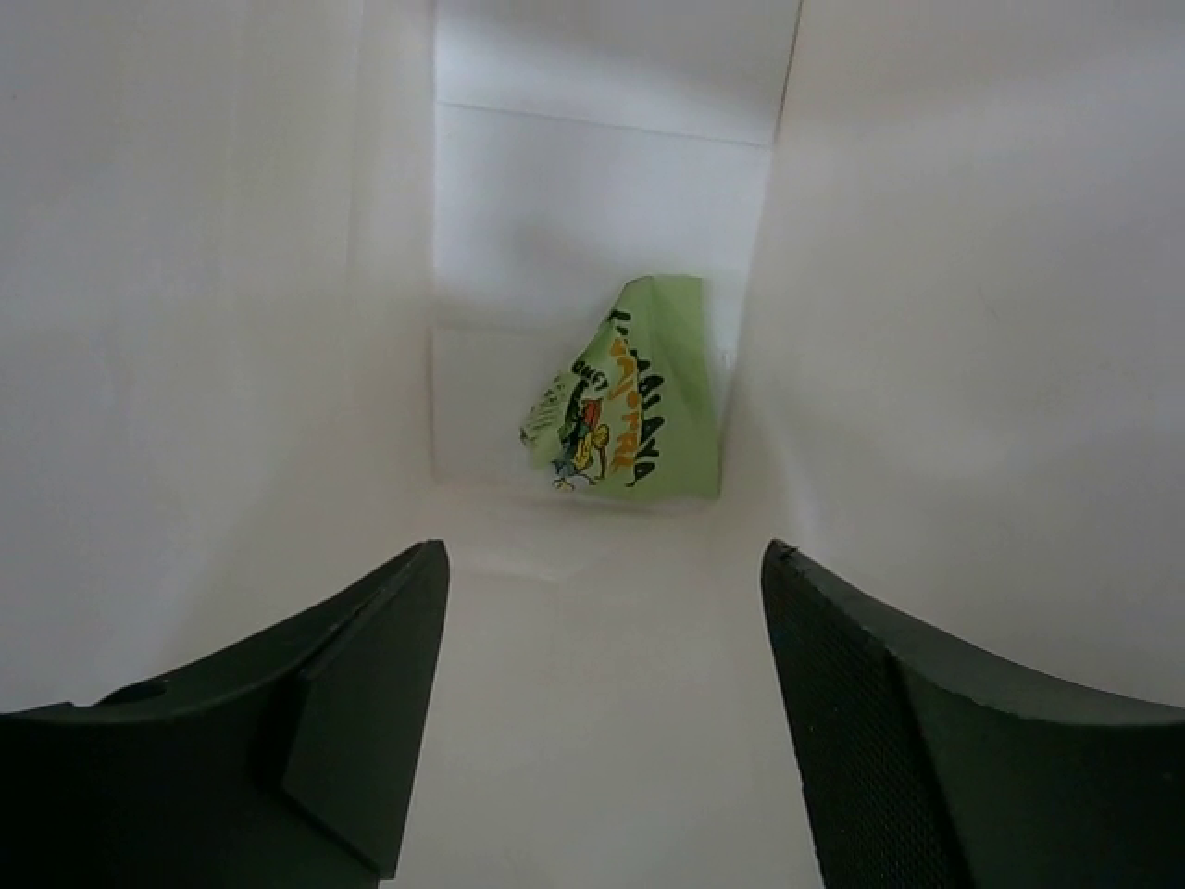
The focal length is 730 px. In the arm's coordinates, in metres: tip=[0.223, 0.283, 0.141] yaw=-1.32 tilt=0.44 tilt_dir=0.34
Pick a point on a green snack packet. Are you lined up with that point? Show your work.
Green snack packet: pixel (630, 417)
Where the gripper would land: (618, 363)
Gap right in the picture ≈ 0.004 m
Gap up in the picture ≈ -0.021 m
Picture right, in the arm's axes = (cos(yaw), sin(yaw)) = (cos(-1.32), sin(-1.32)) = (0.248, -0.969)
Picture up, in the arm's axes = (-sin(yaw), cos(yaw)) = (0.969, 0.248)
Move = gap right · picture right + gap up · picture up = 0.004 · (0.248, -0.969) + (-0.021) · (0.969, 0.248) = (-0.019, -0.009) m
New position = tip + move = (0.223, 0.283) + (-0.019, -0.009) = (0.204, 0.274) m
Distance to move = √((-0.019)² + (-0.009)²) = 0.021 m
Lined up (within 0.02 m)? 0.021 ≥ 0.02, so no
